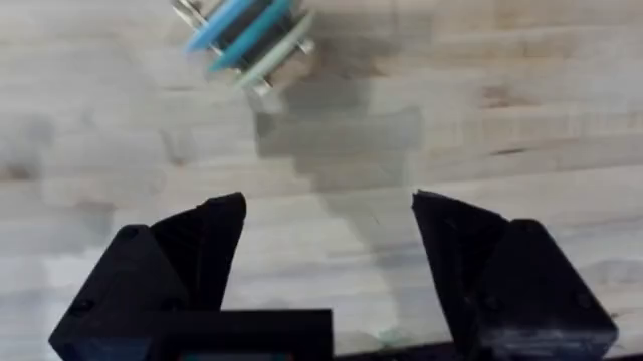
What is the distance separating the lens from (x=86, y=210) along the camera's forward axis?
0.426 metres

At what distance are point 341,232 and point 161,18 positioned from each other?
0.318 meters

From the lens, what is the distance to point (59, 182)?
41.5 cm

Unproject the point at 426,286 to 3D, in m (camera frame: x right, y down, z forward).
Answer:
(0.138, 0.153, 0.504)

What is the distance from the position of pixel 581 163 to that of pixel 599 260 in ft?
0.504

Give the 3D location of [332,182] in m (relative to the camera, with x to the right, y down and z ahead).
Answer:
(0.008, 0.008, 0.452)

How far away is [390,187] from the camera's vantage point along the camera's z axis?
1.518 ft

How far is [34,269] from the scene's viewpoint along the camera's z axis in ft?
1.430

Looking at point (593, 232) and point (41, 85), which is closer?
point (41, 85)

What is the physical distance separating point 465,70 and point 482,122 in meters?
0.068

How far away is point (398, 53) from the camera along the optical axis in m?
0.424

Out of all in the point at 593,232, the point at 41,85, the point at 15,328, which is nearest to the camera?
the point at 41,85

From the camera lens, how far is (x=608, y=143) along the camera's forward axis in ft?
1.584

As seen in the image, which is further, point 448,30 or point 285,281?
point 285,281

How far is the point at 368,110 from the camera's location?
43.6cm

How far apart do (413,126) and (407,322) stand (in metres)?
0.275

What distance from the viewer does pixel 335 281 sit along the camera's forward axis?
48.6 centimetres

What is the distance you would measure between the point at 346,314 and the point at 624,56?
1.588 feet

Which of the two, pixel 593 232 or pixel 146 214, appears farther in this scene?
pixel 593 232

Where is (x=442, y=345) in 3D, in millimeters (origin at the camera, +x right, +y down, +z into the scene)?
(168, 246, 530)

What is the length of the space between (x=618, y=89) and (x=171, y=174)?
0.563 meters

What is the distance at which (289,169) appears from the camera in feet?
1.452

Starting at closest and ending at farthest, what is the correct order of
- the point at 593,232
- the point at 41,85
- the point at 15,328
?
1. the point at 41,85
2. the point at 15,328
3. the point at 593,232
